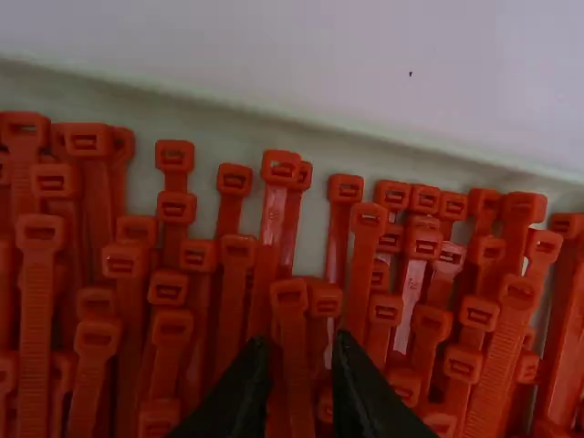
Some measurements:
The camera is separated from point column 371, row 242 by 0.096 m.
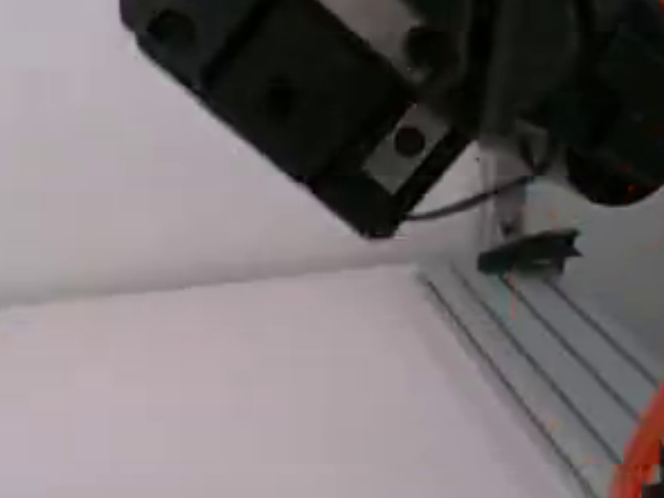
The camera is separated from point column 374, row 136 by 0.166 m.
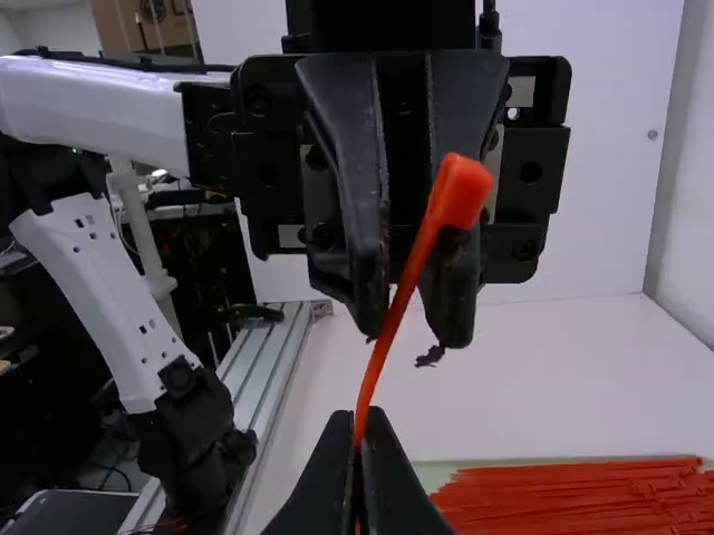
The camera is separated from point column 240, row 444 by 0.515 m.
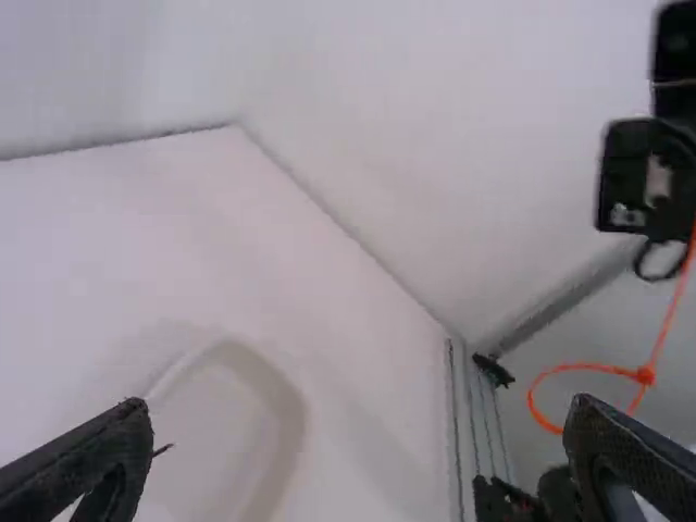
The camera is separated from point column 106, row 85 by 0.494 m.
